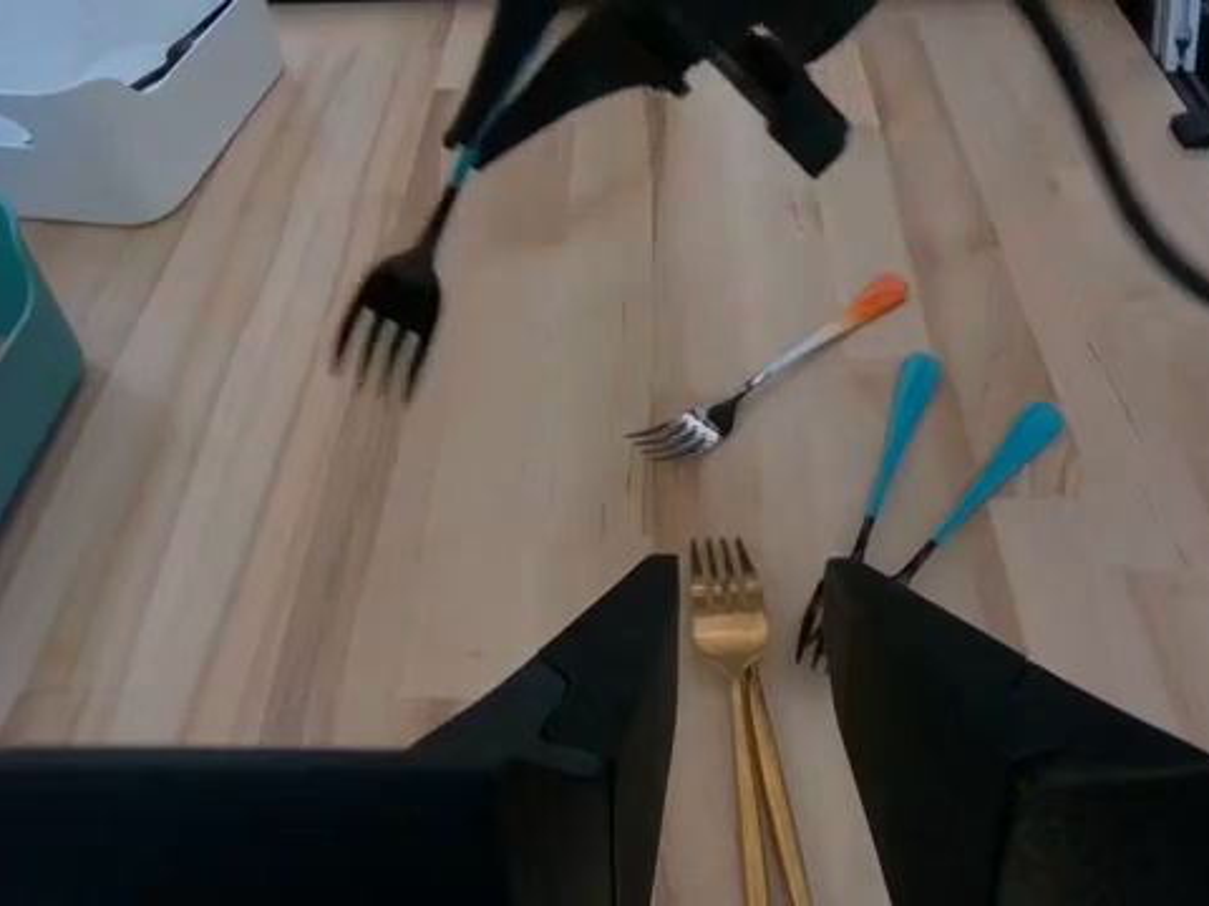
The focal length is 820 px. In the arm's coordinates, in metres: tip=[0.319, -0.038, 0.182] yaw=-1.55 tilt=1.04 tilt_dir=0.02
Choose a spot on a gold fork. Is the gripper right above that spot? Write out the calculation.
Gold fork: at (729, 612)
Spot straight below the gripper: (722, 901)
Error right in the picture ≈ 0.004 m
Error up in the picture ≈ 0.089 m
Picture right, in the arm's axes = (cos(yaw), sin(yaw)) = (cos(-1.55), sin(-1.55)) = (0.021, -1.000)
Picture up, in the arm's axes = (-sin(yaw), cos(yaw)) = (1.000, 0.021)
Move = error right × picture right + error up × picture up = 0.004 × (0.021, -1.000) + 0.089 × (1.000, 0.021) = (0.089, -0.002) m
Target = tip + move = (0.319, -0.038) + (0.089, -0.002) = (0.408, -0.040) m
Distance to move = √(0.089² + (-0.002)²) = 0.089 m
Lined up (within 0.02 m)? 0.089 ≥ 0.02, so no
